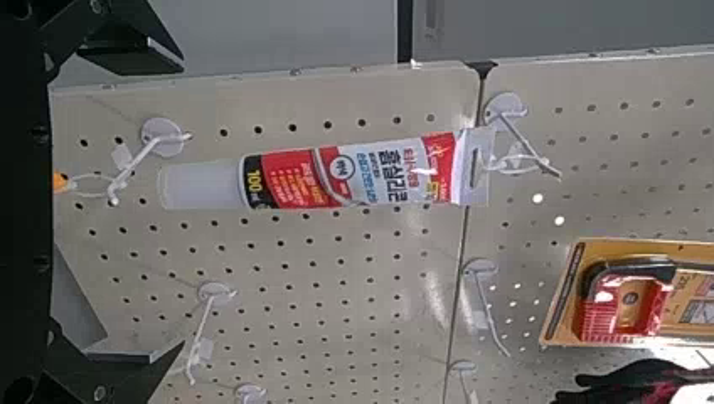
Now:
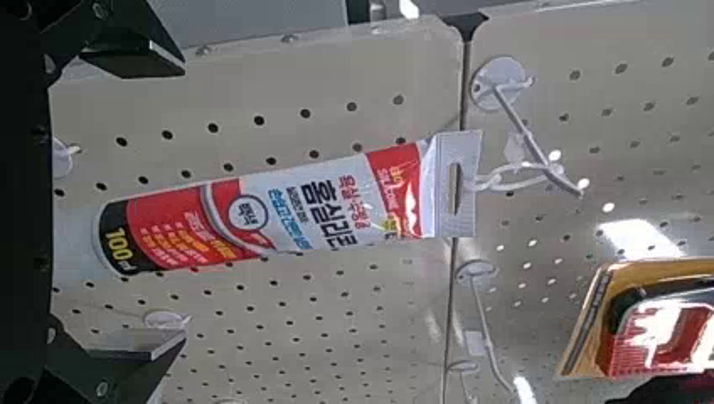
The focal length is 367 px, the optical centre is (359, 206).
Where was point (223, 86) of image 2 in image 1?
[306, 97]
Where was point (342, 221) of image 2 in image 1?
[401, 179]
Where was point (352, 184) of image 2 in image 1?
[411, 154]
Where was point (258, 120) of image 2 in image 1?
[327, 124]
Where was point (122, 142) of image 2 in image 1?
[224, 133]
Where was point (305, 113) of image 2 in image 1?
[361, 122]
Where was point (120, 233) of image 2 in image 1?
[256, 173]
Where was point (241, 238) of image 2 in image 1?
[332, 186]
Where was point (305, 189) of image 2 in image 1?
[381, 154]
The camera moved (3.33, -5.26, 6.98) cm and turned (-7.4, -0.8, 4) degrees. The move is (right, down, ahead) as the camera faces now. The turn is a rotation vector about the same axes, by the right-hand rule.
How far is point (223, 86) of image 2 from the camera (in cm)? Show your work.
In image 1: (306, 97)
Lens distortion: small
With the camera's turn undone = (306, 97) rotated by (7.4, 0.8, -4) degrees = (299, 47)
Shift in x = 299 − 223 = 76 px
Pixels from centre = 299 − 359 = -60 px
Depth = (focal length × move right − pixels from centre × move ahead) ÷ shift = (367 × 3.33 − (-60) × 6.98) ÷ 76 = (1222.11 − (-418.8)) ÷ 76 = 1640.91 ÷ 76 = 21.6 cm
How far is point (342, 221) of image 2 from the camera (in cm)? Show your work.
In image 1: (401, 179)
Lens distortion: small
With the camera's turn undone = (401, 179) rotated by (7.4, 0.8, -4) degrees = (403, 127)
Shift in y = 127 − 221 = -94 px
Pixels from centre = 127 − 206 = -79 px
Depth = (focal length × move down − pixels from centre × move ahead) ÷ shift = (367 × (-5.26) − (-79) × 6.98) ÷ (-94) = (-1930.42 − (-551.42)) ÷ (-94) = -1379 ÷ (-94) = 14.7 cm
